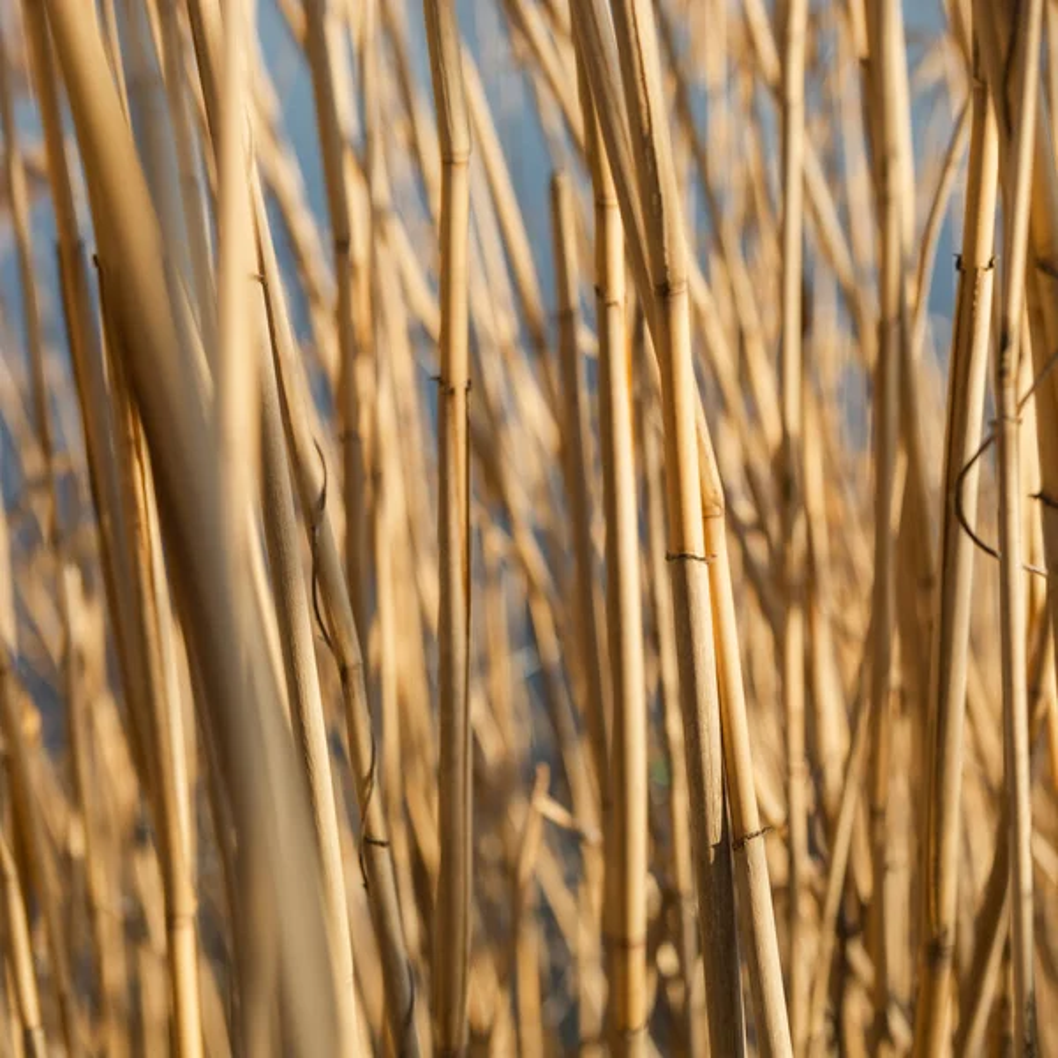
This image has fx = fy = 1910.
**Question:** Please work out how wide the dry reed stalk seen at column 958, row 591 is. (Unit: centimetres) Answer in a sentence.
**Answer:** A grasp on the dry reed stalk seen at column 958, row 591 requires a jaw opening of about 0.7 centimetres.

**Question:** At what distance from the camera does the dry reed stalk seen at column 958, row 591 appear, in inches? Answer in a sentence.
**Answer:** The depth of the dry reed stalk seen at column 958, row 591 is 18.7 inches.

